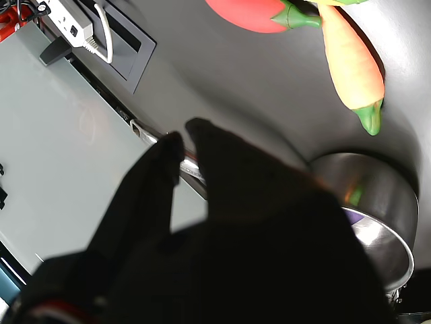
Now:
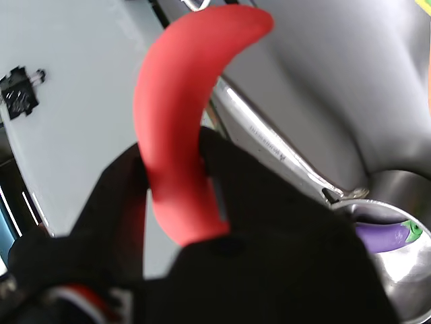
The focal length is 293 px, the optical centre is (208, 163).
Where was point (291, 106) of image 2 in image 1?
[217, 122]
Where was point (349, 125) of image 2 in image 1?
[273, 126]
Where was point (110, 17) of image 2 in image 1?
[38, 90]
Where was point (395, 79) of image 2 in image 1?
[300, 73]
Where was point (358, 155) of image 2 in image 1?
[292, 149]
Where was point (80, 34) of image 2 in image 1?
[17, 117]
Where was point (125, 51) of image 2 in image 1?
[61, 118]
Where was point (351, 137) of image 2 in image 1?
[279, 135]
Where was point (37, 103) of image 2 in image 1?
[6, 195]
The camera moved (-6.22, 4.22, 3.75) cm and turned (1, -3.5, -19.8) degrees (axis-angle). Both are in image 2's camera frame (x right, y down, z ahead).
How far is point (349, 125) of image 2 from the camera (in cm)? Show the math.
Same point in image 1: (273, 126)
Lens distortion: too large to triangulate
Depth ≈ 34.0 cm
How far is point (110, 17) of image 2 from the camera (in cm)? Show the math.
Same point in image 1: (38, 90)
Lens distortion: too large to triangulate
Depth ≈ 50.5 cm
